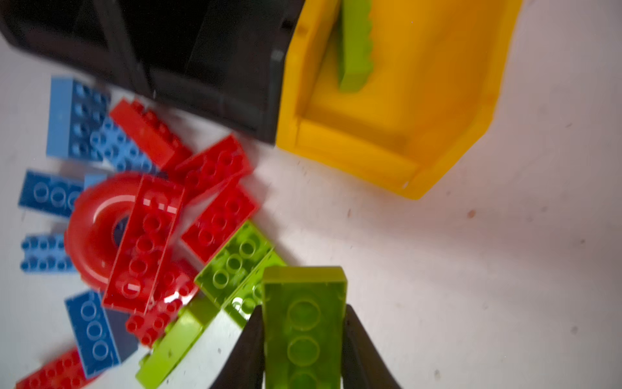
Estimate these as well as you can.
How far into the scene is the red arch near (85,235), counting from the camera? (in mm) 170 mm
What's the camera's distance to the legos near (219,216)? (in mm) 188 mm
Depth check: which is nearer the camera, the spot at pixel (175,104) or the lime brick near (303,320)? the lime brick near (303,320)
What is the depth value of the spot at pixel (348,275)? (in mm) 203 mm
What's the camera's distance to the spot at pixel (507,142)? (in mm) 205 mm
Judging from the image, how far is the red arch near (85,235) from the spot at pixel (229,44)? (in mm) 198 mm
Find the distance between the spot at pixel (217,322) and the camera. (in mm) 202 mm
distance from camera to the spot at pixel (512,287)? (in mm) 199 mm
